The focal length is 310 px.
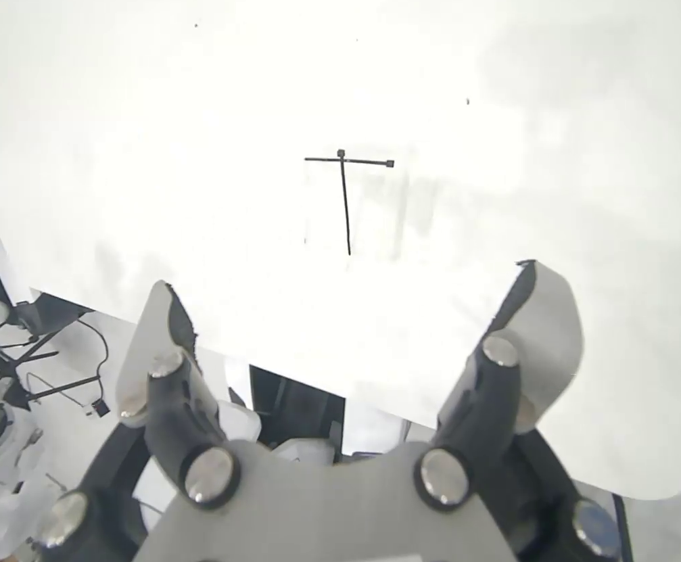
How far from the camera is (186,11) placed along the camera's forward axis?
0.258m

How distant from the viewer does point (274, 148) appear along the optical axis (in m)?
0.277

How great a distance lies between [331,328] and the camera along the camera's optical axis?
327mm

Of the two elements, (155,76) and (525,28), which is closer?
(525,28)

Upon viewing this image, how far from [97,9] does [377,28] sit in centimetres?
30.3

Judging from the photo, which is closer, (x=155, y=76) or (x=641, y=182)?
(x=641, y=182)

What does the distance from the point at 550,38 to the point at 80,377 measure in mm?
2560

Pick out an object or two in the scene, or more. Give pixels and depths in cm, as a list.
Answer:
- table (101,95): 34.3 cm

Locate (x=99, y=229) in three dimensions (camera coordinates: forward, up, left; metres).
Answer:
(0.449, 0.076, 0.345)

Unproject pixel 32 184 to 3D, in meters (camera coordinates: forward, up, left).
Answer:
(0.467, 0.147, 0.458)

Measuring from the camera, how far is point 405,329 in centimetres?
28.5

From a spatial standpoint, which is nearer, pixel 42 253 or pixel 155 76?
pixel 155 76

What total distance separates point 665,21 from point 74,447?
328.5 centimetres

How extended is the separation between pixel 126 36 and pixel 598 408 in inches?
21.31

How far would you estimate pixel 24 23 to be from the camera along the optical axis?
0.343 meters

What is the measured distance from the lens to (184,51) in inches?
10.89

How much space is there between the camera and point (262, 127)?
0.274m

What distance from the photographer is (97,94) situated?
1.133 ft
